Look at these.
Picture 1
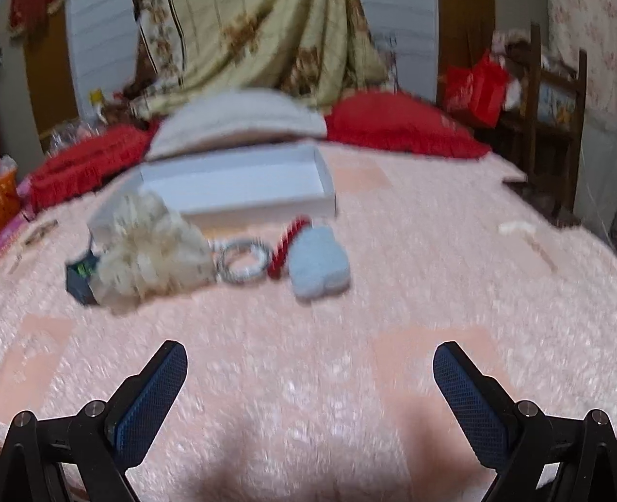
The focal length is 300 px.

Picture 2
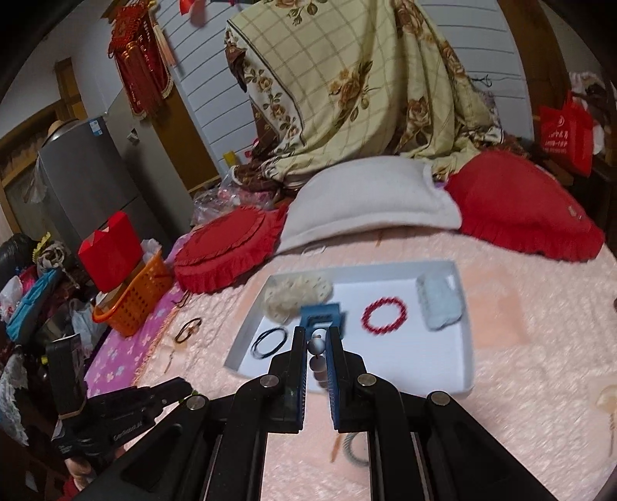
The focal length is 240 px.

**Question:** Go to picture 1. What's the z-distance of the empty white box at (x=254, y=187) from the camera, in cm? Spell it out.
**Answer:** Forty-four centimetres.

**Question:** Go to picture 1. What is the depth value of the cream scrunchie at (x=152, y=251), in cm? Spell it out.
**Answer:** Twenty-five centimetres.

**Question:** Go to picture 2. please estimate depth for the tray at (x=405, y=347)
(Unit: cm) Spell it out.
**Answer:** Twenty-eight centimetres.

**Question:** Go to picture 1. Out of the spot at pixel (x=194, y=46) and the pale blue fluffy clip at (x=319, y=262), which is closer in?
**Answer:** The pale blue fluffy clip at (x=319, y=262).

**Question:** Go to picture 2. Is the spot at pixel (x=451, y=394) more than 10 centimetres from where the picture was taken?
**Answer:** Yes.

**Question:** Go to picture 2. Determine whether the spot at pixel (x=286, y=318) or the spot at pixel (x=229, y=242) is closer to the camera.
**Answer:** The spot at pixel (x=286, y=318).

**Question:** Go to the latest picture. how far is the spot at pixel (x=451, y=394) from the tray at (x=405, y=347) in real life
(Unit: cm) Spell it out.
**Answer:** Ten centimetres.

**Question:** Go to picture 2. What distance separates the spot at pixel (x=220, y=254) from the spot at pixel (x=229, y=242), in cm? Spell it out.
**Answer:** Four centimetres.

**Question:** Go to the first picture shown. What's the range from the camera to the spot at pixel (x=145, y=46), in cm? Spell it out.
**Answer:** Eighty-five centimetres.

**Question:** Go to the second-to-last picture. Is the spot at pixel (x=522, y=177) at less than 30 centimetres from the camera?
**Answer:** No.

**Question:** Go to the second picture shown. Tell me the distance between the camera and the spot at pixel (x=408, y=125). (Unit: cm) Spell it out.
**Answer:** Seventy-three centimetres.

